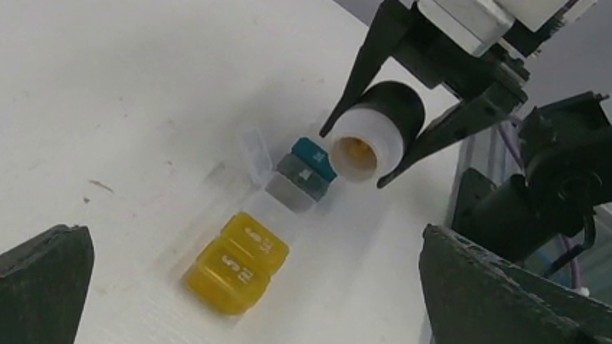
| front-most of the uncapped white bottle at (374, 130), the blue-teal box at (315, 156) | The uncapped white bottle |
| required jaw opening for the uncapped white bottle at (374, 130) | 0.047 metres |
